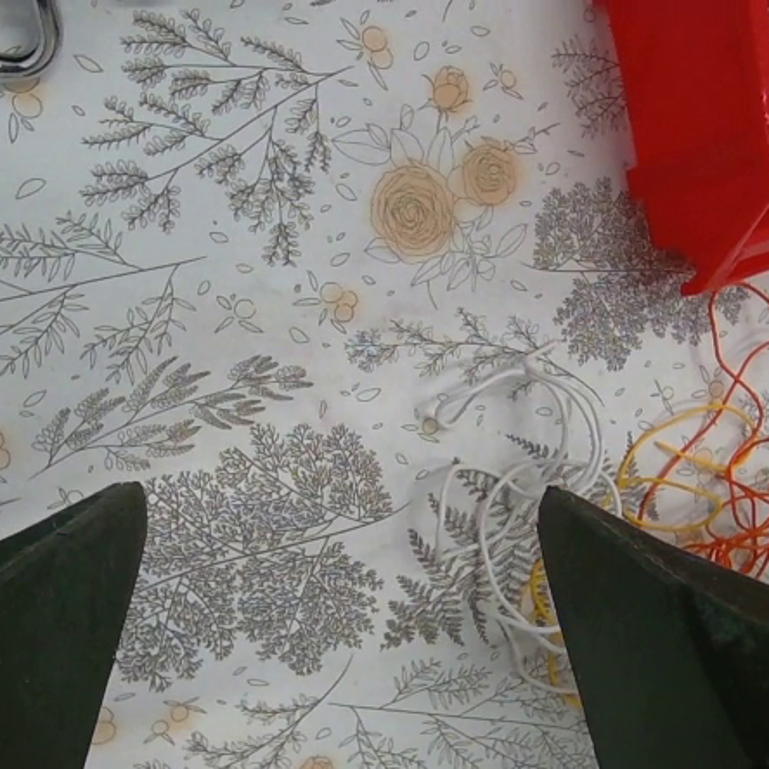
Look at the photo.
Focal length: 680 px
I need to move sideways to line up with the red plastic compartmented tray at [745, 200], and the move is 15.8cm to the right.
The fingertips would draw level with the red plastic compartmented tray at [745, 200] after a forward move of 15.8cm.
